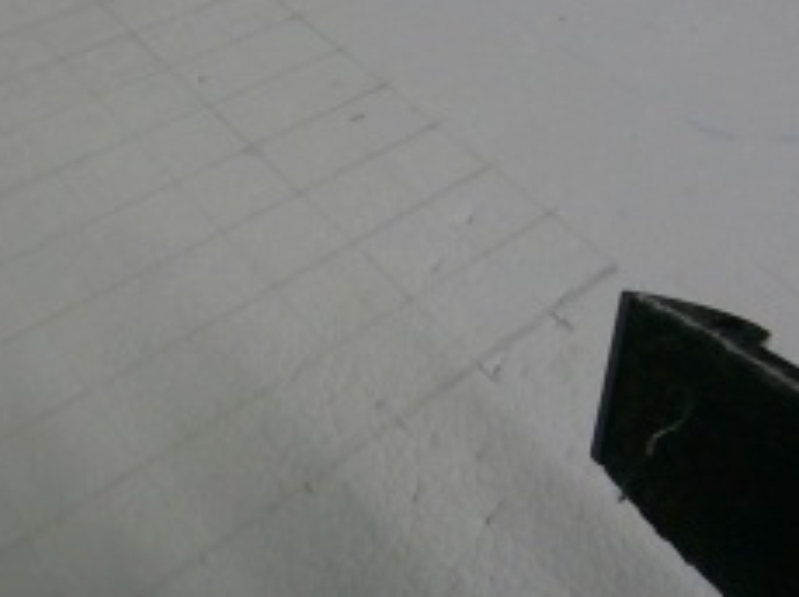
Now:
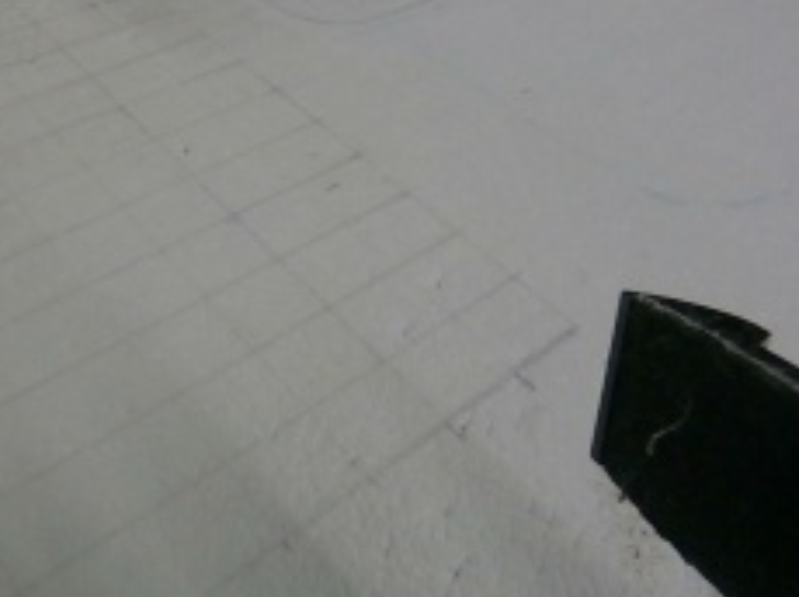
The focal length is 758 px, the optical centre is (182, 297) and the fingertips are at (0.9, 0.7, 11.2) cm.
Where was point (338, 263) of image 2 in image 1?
[363, 197]
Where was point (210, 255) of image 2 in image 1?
[227, 187]
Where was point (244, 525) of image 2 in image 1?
[264, 469]
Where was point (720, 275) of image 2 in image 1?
[771, 213]
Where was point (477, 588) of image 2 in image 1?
[510, 535]
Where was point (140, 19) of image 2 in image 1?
out of view
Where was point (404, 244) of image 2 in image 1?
[434, 178]
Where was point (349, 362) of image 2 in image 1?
[374, 300]
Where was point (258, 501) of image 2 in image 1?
[279, 444]
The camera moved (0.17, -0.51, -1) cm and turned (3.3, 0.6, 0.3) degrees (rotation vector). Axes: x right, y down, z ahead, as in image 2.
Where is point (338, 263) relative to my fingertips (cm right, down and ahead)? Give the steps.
In image 1: (363, 197)
Lens distortion: small
Corrected for the turn = (363, 197) rotated by (-3.3, -0.6, -0.3) degrees = (353, 240)
Parallax in y = 240 - 263 = -23 px
Pixels from centre = 240 - 297 = -57 px
Depth = (focal length * move down - pixels from centre * move ahead) / parallax = (758 * (-0.51) - (-57) * (-1)) / (-23) = (-386.58 - 57) / (-23) = -443.58 / (-23) = 19.3 cm
Right of the camera = (x - centre x) * depth / focal length = (338 - 182) * 19.3 / 758 = 4.0 cm
Down from the camera = (y - centre y) * depth / focal length = (263 - 297) * 19.3 / 758 = -0.9 cm
From the fingertips = (right, down, depth) - fingertips = (4.0, -0.9, 19.3) - (0.9, 0.7, 11.2) = (3.1, -1.6, 8.1) cm
Between the fingers? no
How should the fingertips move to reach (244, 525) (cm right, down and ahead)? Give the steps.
In image 1: (264, 469)
Lens distortion: small
Corrected for the turn = (264, 469) rotated by (-3.3, -0.6, -0.3) degrees = (258, 515)
Parallax in x = 258 - 244 = 14 px
Pixels from centre = 258 - 182 = 76 px
Depth = (focal length * move right - pixels from centre * move ahead) / parallax = (758 * 0.17 - 76 * (-1)) / 14 = (128.86 - (-76)) / 14 = 204.86 / 14 = 14.6 cm
Right of the camera = (x - centre x) * depth / focal length = (244 - 182) * 14.6 / 758 = 1.2 cm
Down from the camera = (y - centre y) * depth / focal length = (525 - 297) * 14.6 / 758 = 4.4 cm
From the fingertips = (right, down, depth) - fingertips = (1.2, 4.4, 14.6) - (0.9, 0.7, 11.2) = (0.3, 3.7, 3.4) cm
Between the fingers? no
